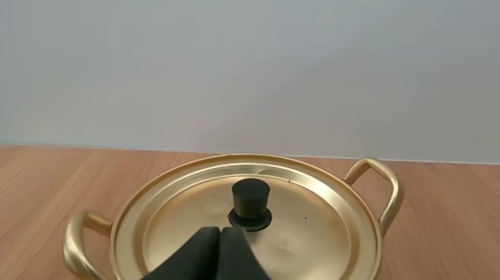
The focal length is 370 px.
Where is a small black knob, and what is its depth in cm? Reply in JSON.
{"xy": [252, 203], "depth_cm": 21.5}
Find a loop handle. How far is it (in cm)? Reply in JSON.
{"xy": [382, 191], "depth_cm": 39.1}
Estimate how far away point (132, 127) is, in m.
0.432
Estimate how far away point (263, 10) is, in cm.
36.2
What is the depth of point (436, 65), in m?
0.385
